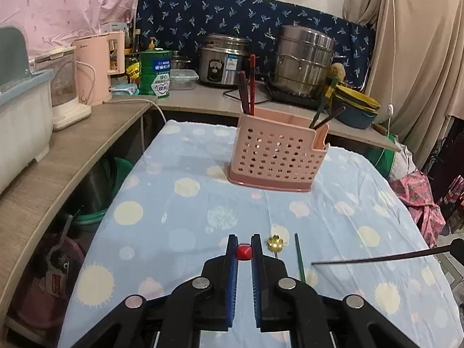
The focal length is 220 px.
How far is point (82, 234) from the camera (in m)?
0.495
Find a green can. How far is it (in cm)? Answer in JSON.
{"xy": [155, 62], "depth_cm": 64.6}
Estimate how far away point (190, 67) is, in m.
1.073
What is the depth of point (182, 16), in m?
0.950
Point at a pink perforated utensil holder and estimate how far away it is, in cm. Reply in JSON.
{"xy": [278, 154], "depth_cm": 40.4}
